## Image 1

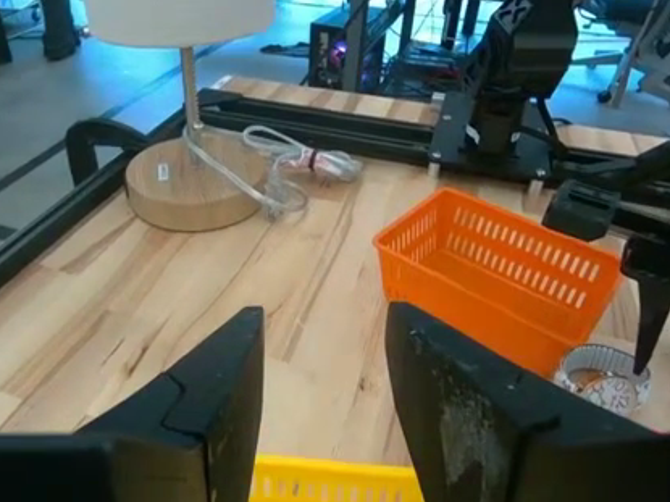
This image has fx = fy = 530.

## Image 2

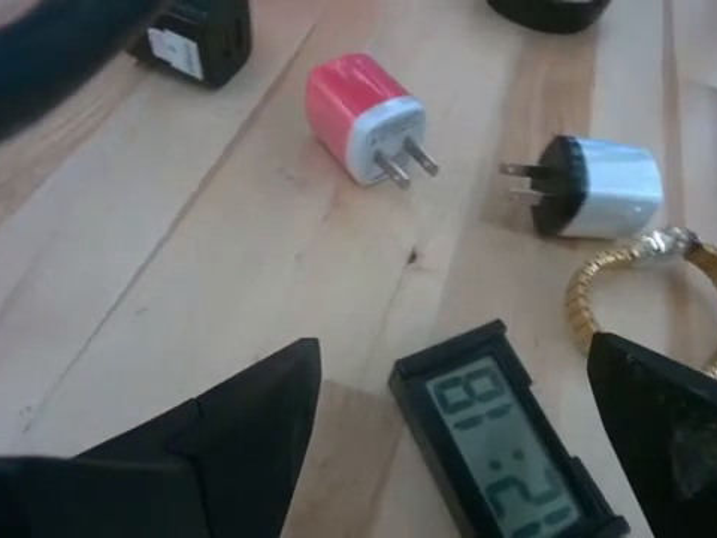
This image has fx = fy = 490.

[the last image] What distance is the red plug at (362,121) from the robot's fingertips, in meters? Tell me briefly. That's about 0.085 metres.
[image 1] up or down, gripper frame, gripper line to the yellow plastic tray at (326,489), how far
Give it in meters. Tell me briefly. Estimate: 0.145 metres down.
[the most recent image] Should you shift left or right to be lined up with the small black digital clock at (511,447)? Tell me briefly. right
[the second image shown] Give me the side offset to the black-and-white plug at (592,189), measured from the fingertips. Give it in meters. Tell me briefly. Close to 0.047 metres to the right.
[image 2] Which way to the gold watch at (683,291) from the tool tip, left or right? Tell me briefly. Right, judging by the image.
